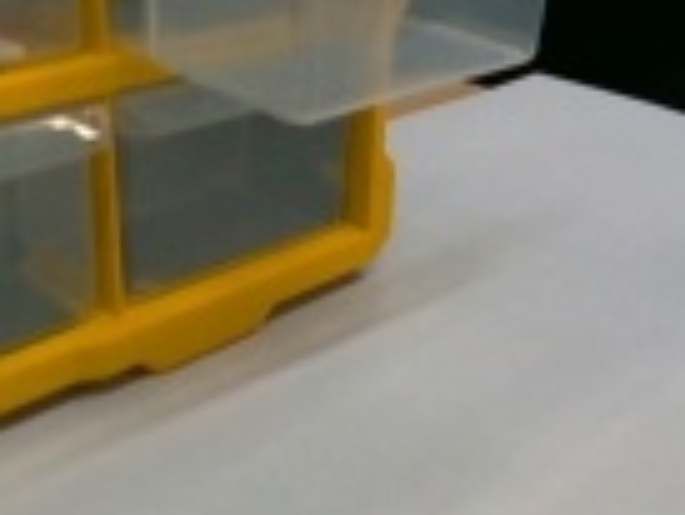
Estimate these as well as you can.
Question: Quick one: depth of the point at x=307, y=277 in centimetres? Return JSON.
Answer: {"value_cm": 44.3}

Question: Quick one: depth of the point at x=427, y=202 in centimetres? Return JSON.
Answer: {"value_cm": 55.4}

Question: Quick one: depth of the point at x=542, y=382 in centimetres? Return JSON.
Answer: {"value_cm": 40.9}

